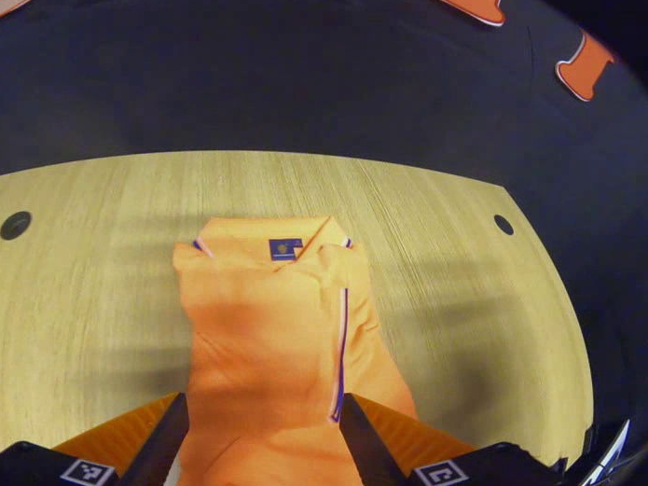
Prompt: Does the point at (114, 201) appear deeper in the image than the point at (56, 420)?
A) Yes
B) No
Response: A

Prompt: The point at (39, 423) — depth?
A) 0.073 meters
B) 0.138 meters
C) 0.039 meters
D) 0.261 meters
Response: B

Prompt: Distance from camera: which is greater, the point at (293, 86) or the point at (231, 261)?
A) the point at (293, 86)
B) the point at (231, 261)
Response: A

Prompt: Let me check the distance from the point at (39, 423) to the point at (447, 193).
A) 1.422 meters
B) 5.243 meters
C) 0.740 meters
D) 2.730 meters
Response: C

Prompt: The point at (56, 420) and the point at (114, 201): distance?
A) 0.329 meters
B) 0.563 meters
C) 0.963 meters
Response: A

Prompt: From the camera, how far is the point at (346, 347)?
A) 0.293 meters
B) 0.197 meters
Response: A

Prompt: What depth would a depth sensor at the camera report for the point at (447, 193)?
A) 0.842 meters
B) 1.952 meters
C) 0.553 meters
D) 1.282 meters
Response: C

